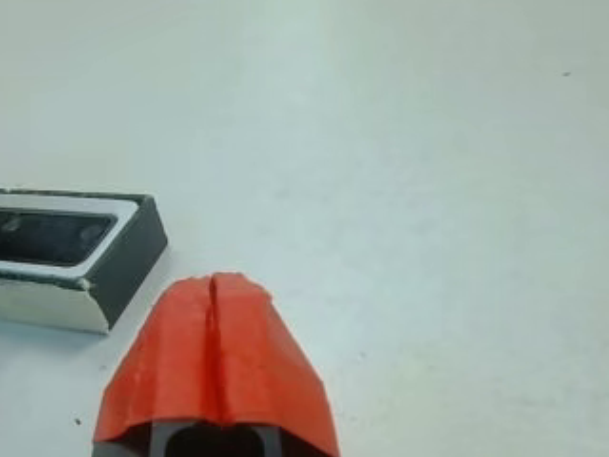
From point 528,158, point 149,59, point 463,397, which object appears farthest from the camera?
point 149,59

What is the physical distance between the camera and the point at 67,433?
0.143 meters

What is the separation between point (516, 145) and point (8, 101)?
28.5 cm

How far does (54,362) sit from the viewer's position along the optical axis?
0.543 ft

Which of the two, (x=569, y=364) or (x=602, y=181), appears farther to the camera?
(x=602, y=181)

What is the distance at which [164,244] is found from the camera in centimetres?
20.4

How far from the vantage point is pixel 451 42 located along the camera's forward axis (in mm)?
296

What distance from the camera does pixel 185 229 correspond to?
0.213 m

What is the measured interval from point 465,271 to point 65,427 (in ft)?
0.403

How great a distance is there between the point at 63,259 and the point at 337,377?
0.311 feet

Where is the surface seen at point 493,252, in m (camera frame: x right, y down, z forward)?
(0.054, 0.008, 0.179)

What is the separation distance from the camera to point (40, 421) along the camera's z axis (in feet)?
0.484

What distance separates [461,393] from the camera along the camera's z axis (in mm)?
139

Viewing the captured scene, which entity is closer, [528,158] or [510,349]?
[510,349]

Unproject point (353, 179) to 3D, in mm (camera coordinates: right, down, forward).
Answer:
(17, -17, 220)

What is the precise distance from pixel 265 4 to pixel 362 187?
21.3 cm

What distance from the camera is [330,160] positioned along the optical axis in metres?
0.233

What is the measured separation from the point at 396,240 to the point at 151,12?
0.308 meters

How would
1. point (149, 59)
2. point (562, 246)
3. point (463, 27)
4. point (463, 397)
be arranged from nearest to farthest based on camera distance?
point (463, 397) → point (562, 246) → point (463, 27) → point (149, 59)

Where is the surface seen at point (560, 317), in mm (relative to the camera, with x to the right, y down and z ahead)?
(64, 23, 155)

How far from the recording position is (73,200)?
20.2 centimetres

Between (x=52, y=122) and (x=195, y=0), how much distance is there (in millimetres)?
157

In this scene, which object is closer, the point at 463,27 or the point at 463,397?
the point at 463,397
